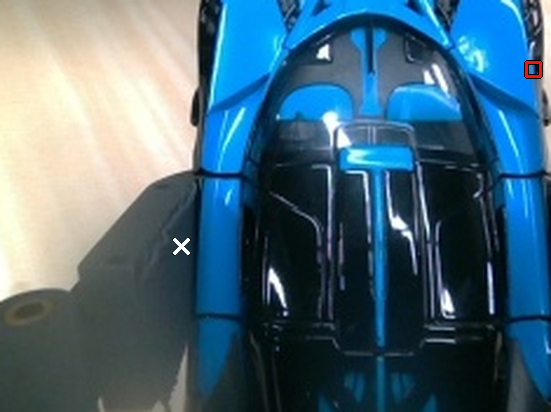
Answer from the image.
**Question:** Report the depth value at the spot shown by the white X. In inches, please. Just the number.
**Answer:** 3.1

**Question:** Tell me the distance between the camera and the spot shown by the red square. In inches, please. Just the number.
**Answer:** 3.1

